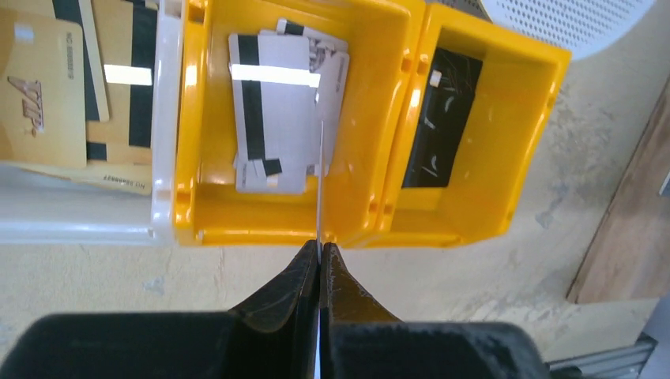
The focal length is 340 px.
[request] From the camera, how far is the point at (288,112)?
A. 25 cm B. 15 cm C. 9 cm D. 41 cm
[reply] A
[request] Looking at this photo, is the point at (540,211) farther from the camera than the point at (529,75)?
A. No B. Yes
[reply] B
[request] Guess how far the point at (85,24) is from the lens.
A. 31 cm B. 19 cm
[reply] B
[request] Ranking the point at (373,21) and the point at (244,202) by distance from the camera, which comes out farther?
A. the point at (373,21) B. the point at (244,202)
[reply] B
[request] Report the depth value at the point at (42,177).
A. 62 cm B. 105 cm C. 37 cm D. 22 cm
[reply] D
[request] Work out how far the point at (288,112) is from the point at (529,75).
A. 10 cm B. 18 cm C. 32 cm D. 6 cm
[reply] B
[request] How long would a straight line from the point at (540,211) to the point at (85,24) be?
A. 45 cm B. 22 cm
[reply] A
